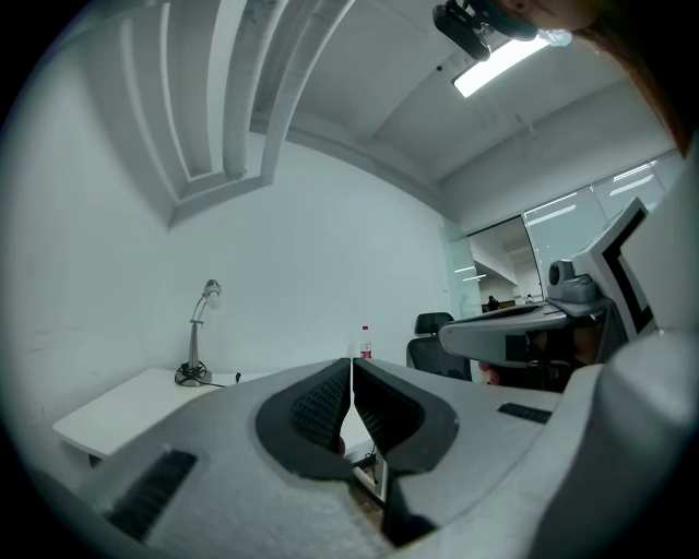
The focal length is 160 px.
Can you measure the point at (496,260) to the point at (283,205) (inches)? About 207.3 in.
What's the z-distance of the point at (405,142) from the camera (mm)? About 1991 mm.
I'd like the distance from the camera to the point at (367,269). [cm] About 117.1 cm.
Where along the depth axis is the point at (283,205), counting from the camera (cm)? About 96.2 cm.
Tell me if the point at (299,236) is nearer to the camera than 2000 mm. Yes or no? Yes.
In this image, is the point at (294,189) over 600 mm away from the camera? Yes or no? Yes.
